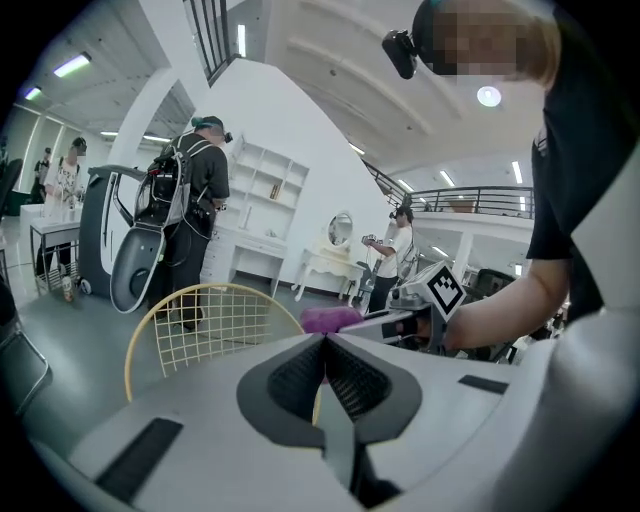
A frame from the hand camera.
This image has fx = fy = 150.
Measured from the camera, the farther of the cloth at x=331, y=317 and pixel x=264, y=132 is pixel x=264, y=132.
The distance of pixel x=264, y=132 from pixel x=448, y=198 is about 4.83 m.
Between pixel x=378, y=142 and pixel x=194, y=235, the one lying at greater depth is pixel x=378, y=142.
Between pixel x=448, y=198 and pixel x=264, y=248, the one that comes first in depth is pixel x=264, y=248.
From the viewpoint of this photo, pixel x=298, y=182 is 2.07 m away.
Measured point to point, the cloth at x=331, y=317 and pixel x=298, y=182 are 2.24 m apart.
